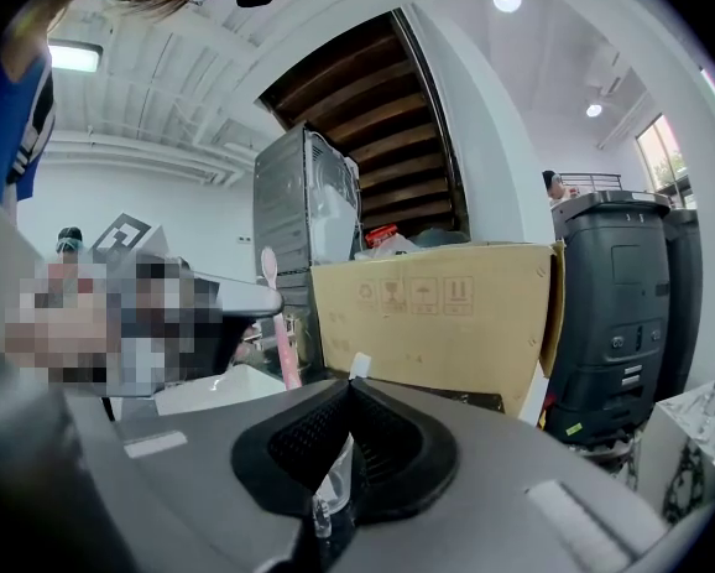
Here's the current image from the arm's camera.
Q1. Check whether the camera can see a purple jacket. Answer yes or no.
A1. no

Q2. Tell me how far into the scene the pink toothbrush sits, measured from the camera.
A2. Estimated at 0.17 m.

